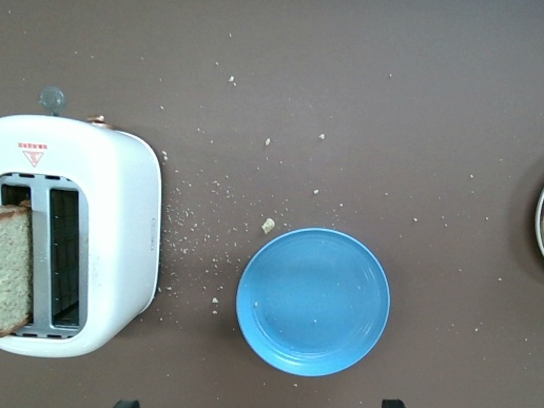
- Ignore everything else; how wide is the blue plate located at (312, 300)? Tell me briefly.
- About 199 mm.
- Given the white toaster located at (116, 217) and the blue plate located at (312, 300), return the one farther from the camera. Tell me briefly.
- Farther: the blue plate
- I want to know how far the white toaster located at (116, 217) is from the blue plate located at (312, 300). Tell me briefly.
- Looks like 273 mm.
